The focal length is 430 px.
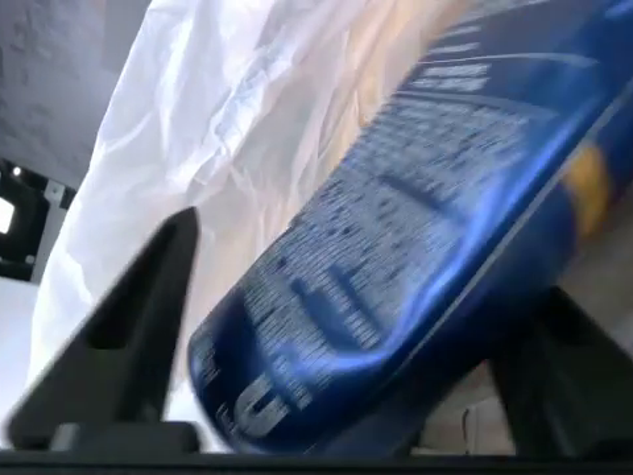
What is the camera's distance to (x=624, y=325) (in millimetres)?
105

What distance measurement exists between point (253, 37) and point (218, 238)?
0.09 meters

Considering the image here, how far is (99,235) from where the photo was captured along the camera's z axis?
176 millimetres

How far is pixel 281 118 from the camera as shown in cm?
21.5

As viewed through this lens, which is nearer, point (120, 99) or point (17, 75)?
point (120, 99)

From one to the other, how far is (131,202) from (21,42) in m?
0.44

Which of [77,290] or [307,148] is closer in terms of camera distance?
[77,290]

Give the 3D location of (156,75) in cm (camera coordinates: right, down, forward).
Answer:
(-7.2, -7.2, 18.8)

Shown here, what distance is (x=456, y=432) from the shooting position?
0.458 feet

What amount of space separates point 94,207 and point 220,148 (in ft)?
0.20

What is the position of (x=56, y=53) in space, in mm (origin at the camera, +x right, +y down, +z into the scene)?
(-301, -213, 477)

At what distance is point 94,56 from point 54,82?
0.09m

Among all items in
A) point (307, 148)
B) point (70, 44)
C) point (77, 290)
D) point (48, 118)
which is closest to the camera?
point (77, 290)

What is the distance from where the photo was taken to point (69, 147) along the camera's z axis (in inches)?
24.42

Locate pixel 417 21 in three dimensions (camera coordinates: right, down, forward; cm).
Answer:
(4.6, -9.8, 19.6)

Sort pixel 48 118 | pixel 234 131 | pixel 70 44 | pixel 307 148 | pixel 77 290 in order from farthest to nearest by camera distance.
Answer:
1. pixel 48 118
2. pixel 70 44
3. pixel 307 148
4. pixel 234 131
5. pixel 77 290

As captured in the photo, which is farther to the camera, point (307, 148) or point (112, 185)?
point (307, 148)

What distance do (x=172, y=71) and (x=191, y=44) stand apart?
0.049 ft

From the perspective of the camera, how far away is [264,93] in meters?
0.20

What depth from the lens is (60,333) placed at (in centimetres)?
15.9

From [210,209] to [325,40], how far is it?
0.315 ft

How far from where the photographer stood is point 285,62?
0.20 metres

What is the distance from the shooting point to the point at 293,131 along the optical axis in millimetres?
226
